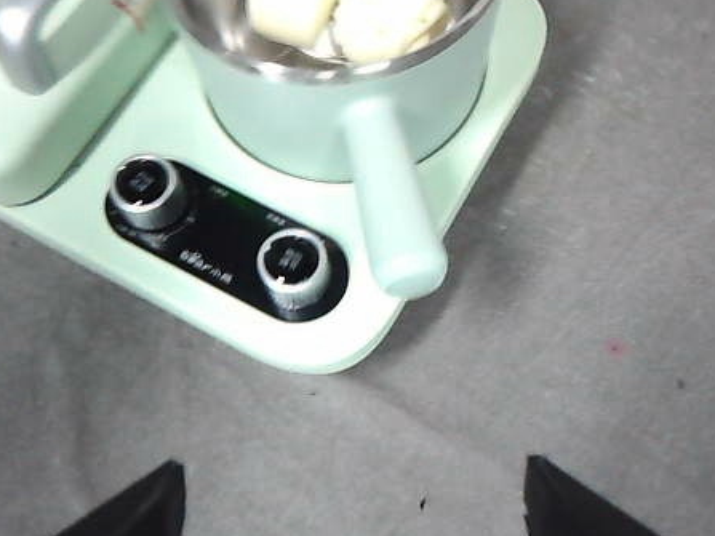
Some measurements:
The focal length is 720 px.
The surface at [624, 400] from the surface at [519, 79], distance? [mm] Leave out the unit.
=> 179
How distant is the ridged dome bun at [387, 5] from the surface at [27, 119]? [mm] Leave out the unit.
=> 180
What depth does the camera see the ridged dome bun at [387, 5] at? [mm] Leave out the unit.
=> 333
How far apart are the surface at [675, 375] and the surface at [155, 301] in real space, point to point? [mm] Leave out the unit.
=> 272
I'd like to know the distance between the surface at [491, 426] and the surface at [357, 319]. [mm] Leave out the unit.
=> 97
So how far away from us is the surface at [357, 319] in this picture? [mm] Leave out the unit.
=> 341
